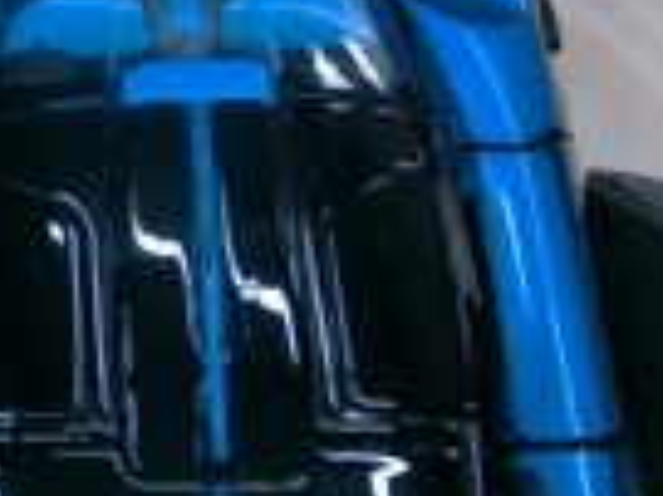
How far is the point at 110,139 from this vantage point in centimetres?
7.3

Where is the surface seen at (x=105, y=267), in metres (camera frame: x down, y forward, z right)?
(0.001, 0.071, -0.015)

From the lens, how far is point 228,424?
0.070m

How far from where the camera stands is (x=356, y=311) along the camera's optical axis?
0.244 feet

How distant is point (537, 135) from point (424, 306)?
0.016 meters

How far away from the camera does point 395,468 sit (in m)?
0.073

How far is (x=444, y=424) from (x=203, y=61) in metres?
0.029

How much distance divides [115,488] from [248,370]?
0.011 meters

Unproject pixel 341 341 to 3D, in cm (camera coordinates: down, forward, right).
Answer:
(0.6, 7.3, 0.0)

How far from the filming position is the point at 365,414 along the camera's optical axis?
7.3 cm

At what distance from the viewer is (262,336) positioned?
7.1 cm

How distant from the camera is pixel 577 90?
0.126 metres

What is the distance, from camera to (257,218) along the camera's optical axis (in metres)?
0.073

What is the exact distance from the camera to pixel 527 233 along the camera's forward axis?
8.0 centimetres

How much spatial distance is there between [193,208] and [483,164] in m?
0.022

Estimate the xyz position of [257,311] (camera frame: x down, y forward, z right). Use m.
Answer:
(0.004, 0.072, -0.005)
